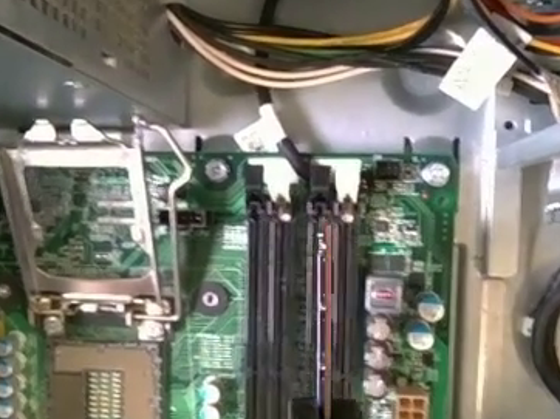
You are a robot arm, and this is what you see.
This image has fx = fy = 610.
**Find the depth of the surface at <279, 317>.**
Approx. 19.9 centimetres

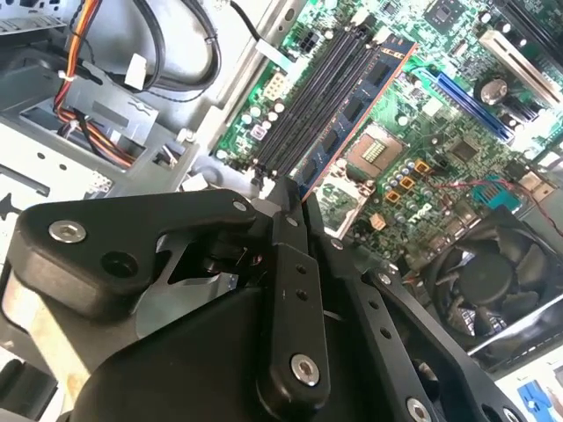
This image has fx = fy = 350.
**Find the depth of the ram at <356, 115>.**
Approx. 14.5 centimetres

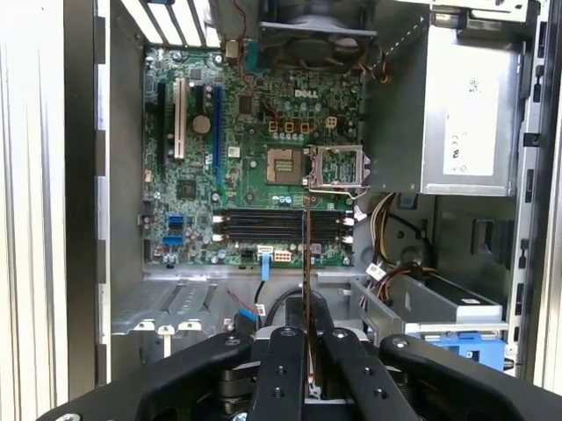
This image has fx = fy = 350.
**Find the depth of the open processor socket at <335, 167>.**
Approx. 40.3 centimetres

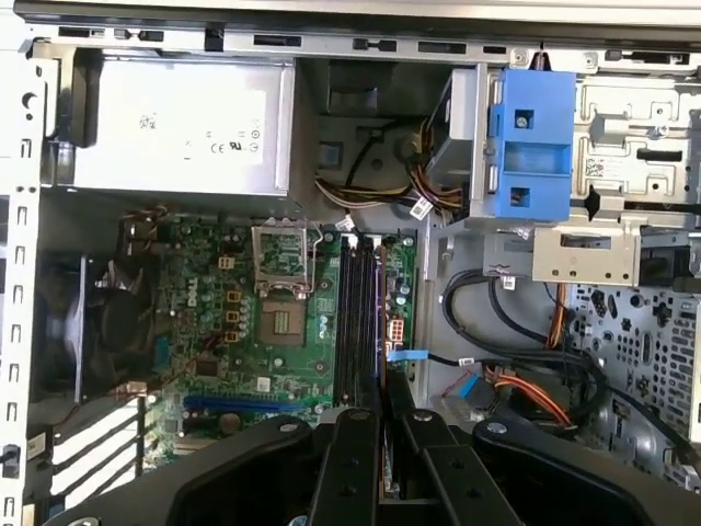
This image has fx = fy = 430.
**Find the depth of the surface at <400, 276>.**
Approx. 39.0 centimetres

